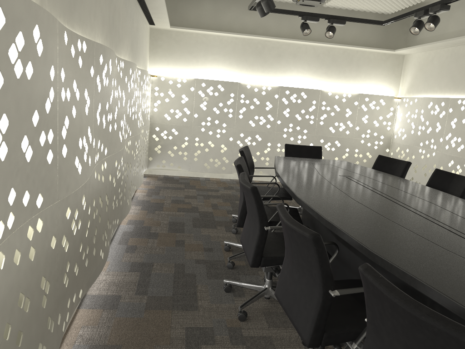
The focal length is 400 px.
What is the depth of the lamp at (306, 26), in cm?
409.9
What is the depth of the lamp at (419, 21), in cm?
353.5
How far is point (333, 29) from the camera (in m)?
4.087
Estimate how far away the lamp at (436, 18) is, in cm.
331.8
